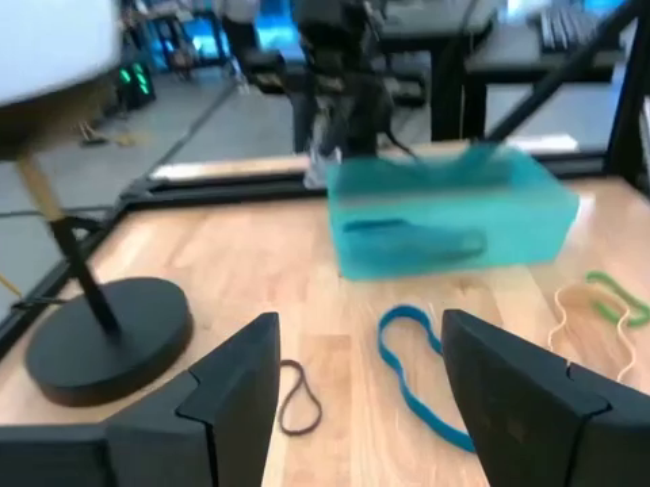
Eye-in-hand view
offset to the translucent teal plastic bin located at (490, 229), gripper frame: 6.3 inches right / 3.0 inches down / 12.6 inches forward
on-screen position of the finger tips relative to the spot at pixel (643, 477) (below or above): above
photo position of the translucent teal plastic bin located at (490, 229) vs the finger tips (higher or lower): higher
